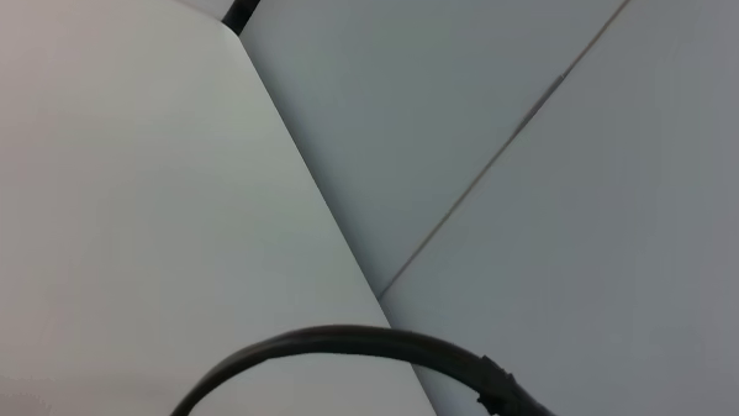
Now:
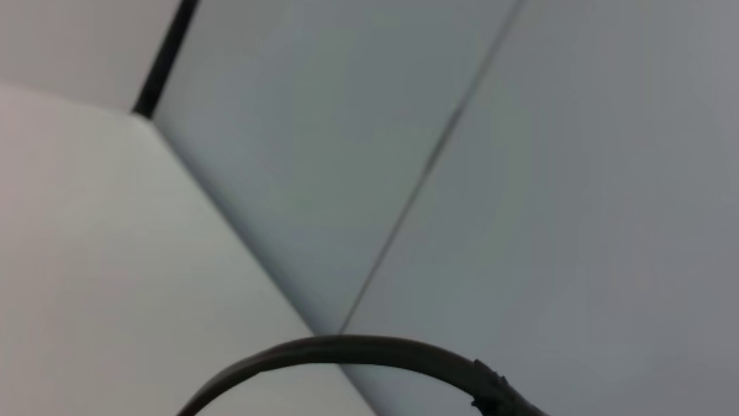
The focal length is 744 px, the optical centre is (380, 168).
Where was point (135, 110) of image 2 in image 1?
[225, 21]
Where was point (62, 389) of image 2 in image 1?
[112, 283]
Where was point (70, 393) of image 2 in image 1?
[120, 289]
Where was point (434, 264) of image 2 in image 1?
[502, 236]
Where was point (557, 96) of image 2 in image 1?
[674, 84]
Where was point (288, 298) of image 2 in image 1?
[344, 238]
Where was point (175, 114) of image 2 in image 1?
[264, 34]
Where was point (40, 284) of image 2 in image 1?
[107, 176]
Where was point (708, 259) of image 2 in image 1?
out of view
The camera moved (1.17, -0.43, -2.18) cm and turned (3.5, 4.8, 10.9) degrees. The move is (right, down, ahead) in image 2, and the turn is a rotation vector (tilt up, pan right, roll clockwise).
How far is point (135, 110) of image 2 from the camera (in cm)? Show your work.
In image 1: (225, 21)
Lens distortion: small
Corrected for the turn = (225, 21) rotated by (-3.5, -4.8, -10.9) degrees = (139, 103)
Parallax in y = 103 − 110 = -7 px, too small to triangulate
Depth ≈ 80.9 cm
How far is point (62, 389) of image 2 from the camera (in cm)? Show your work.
In image 1: (112, 283)
Lens distortion: small
Corrected for the turn = (112, 283) rotated by (-3.5, -4.8, -10.9) degrees = (68, 392)
Parallax in x = 68 − 62 = 6 px, too small to triangulate
Depth ≈ 39.1 cm
